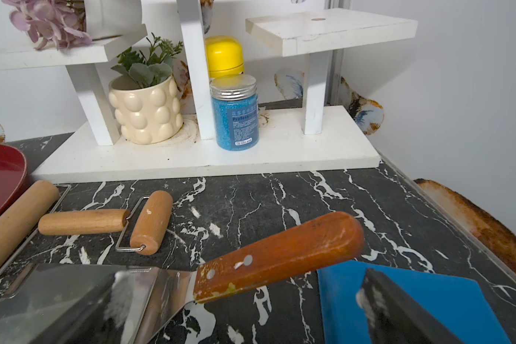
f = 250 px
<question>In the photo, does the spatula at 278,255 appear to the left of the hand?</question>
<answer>no</answer>
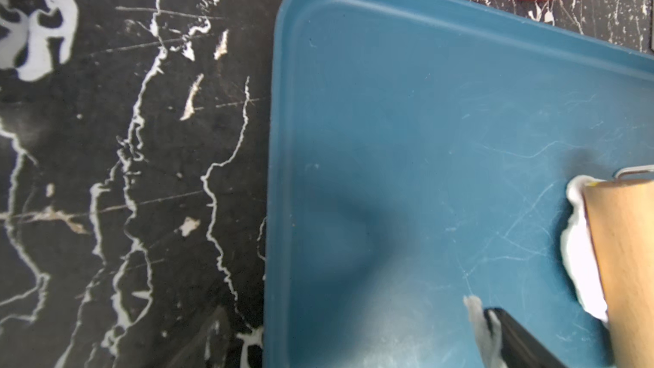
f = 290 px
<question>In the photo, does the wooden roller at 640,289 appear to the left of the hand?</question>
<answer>no</answer>
